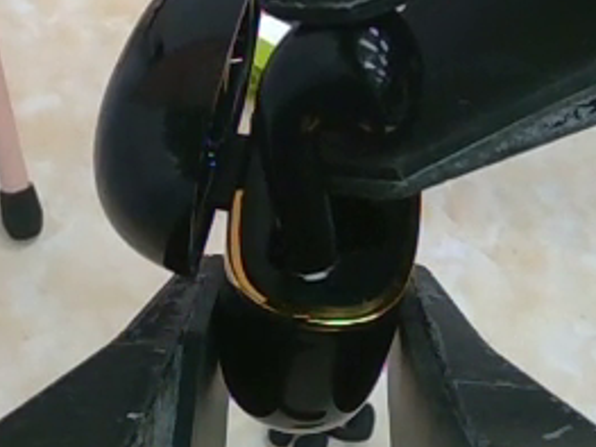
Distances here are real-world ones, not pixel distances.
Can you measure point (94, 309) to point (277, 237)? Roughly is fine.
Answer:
38 centimeters
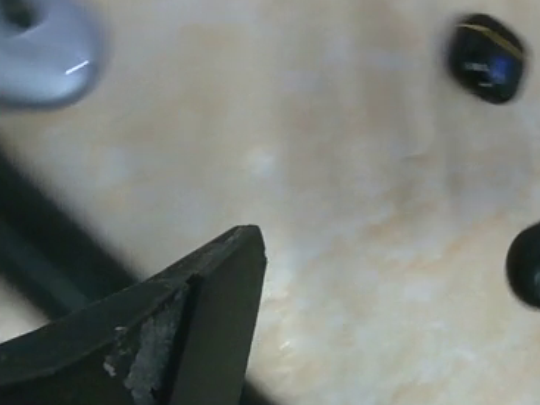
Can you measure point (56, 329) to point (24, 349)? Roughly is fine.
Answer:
1 centimeter
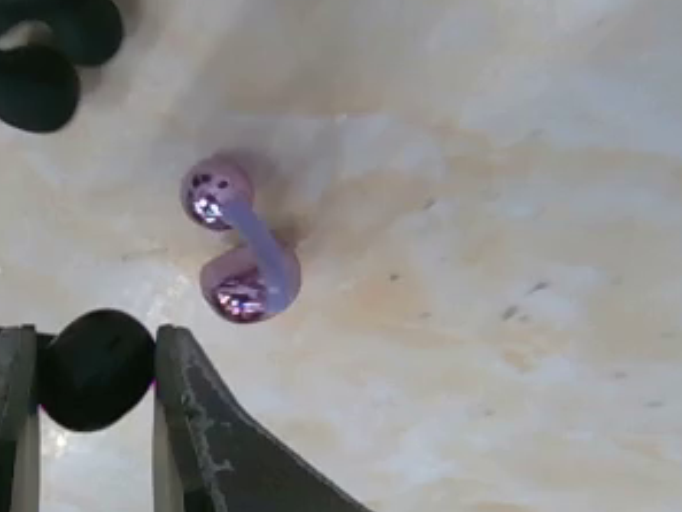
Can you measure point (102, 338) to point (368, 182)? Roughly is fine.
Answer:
6 centimeters
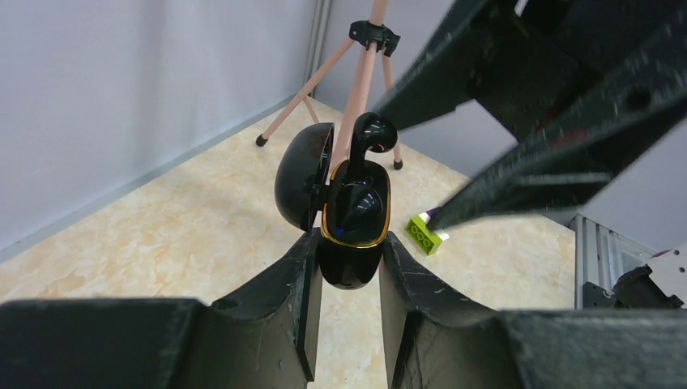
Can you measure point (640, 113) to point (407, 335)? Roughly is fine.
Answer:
11 centimeters
